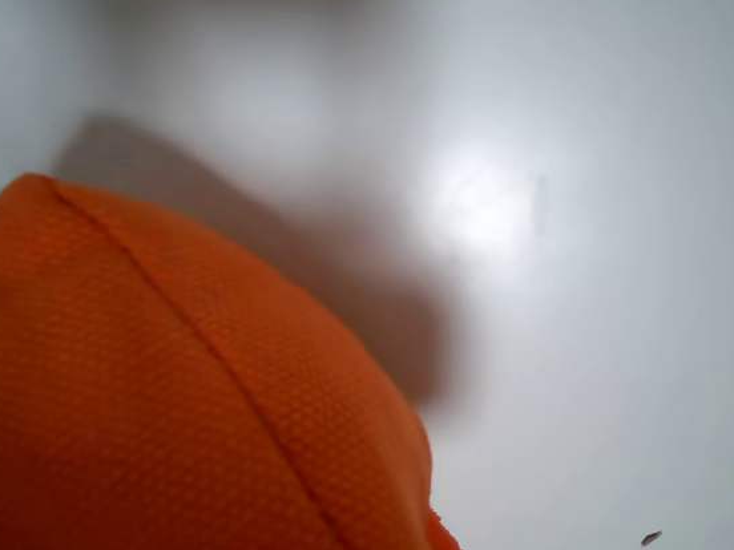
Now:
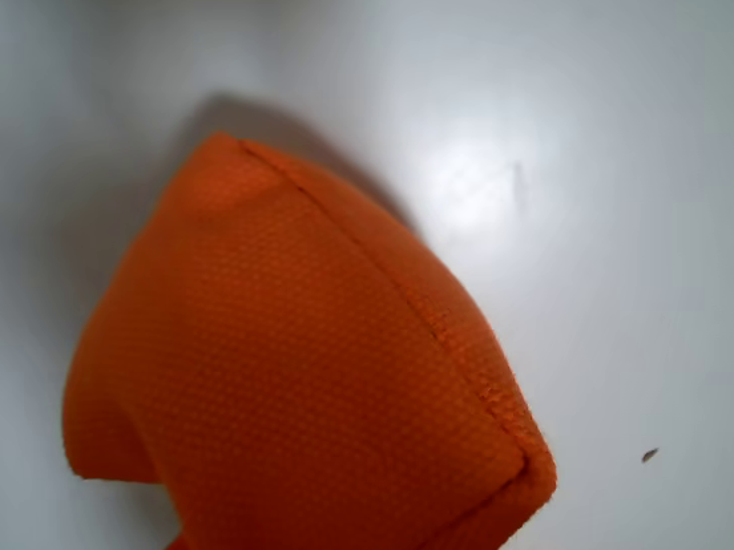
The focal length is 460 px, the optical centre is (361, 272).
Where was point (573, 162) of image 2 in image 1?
[616, 178]
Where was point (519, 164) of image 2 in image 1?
[546, 172]
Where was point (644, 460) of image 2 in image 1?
[644, 543]
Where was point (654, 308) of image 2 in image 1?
[686, 372]
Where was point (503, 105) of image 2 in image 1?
[536, 91]
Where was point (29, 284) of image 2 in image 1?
out of view
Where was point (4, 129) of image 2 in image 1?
out of view
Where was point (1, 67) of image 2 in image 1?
out of view
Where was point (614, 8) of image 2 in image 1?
out of view
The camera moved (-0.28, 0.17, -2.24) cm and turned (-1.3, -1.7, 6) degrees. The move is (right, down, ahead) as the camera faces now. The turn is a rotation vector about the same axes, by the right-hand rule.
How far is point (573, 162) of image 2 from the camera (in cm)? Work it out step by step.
Match in image 1: (616, 178)
Lens distortion: small
With the camera's turn undone = (616, 178) rotated by (1.3, 1.7, -6) degrees = (624, 138)
Disparity in x = 624 - 573 = 51 px
Pixels from centre = 624 - 361 = 263 px
Depth = (focal length · move right - pixels from centre · move ahead) / disparity = (460 · (-0.28) - 263 · (-2.24)) / 51 = (-128.8 - (-589.12)) / 51 = 460.32 / 51 = 9.0 cm
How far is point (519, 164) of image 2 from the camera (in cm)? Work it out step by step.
Match in image 1: (546, 172)
Lens distortion: small
With the camera's turn undone = (546, 172) rotated by (1.3, 1.7, -6) degrees = (551, 140)
Disparity in x = 551 - 519 = 32 px
Pixels from centre = 551 - 361 = 190 px
Depth = (focal length · move right - pixels from centre · move ahead) / disparity = (460 · (-0.28) - 190 · (-2.24)) / 32 = (-128.8 - (-425.6)) / 32 = 296.8 / 32 = 9.3 cm
